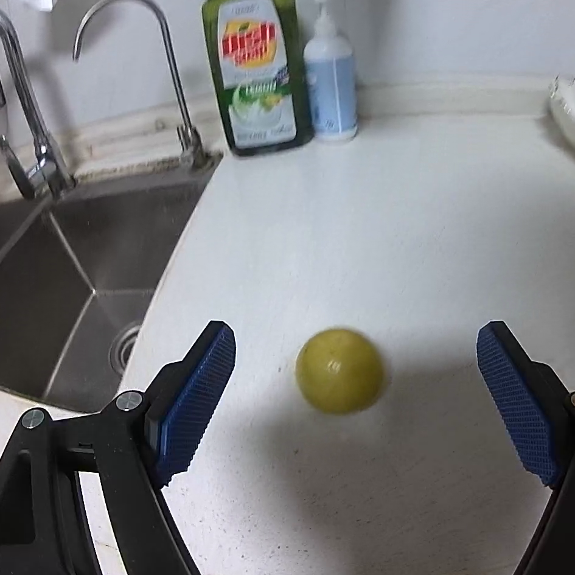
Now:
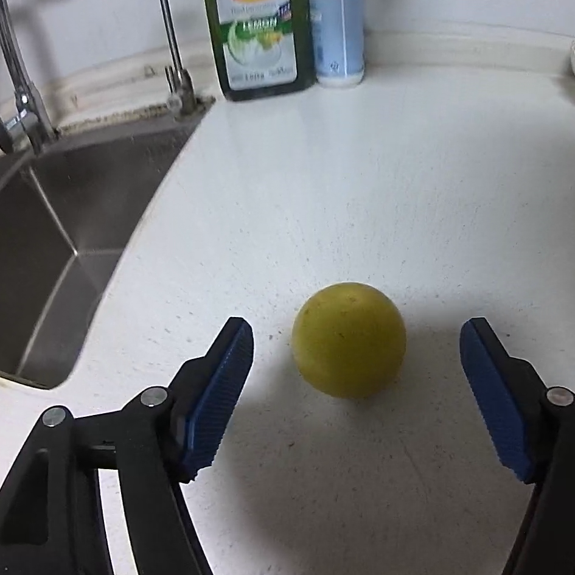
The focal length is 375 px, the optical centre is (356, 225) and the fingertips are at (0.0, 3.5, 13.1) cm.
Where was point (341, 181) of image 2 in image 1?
[337, 232]
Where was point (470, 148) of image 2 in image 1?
[456, 191]
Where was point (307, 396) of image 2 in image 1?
[310, 415]
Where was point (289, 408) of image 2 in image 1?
[296, 425]
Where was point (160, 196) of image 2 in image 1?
[179, 248]
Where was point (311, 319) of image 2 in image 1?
[312, 349]
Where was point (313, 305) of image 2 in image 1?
[314, 338]
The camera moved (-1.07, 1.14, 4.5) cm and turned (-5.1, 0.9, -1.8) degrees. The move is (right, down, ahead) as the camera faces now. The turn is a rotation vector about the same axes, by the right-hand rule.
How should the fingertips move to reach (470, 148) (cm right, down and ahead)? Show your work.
Same point in image 1: (456, 191)
Lens distortion: too large to triangulate
Estimated depth ≈ 30.5 cm
Right of the camera ≈ 9.7 cm
Down from the camera ≈ -6.6 cm
Offset = (right, down, depth) - fingertips = (9.7, -6.6, 30.5) - (0.0, 3.5, 13.1) = (9.7, -10.1, 17.4) cm
Would the fingertips close on that exact spot? no
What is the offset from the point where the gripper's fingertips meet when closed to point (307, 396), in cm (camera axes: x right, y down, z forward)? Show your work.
Same point in image 1: (310, 415)
Lens distortion: too large to triangulate
Estimated depth ≈ 15.2 cm
Right of the camera ≈ -2.1 cm
Down from the camera ≈ 7.5 cm
Offset = (right, down, depth) - fingertips = (-2.1, 7.5, 15.2) - (0.0, 3.5, 13.1) = (-2.1, 4.0, 2.1) cm
Would the fingertips close on that exact spot? no
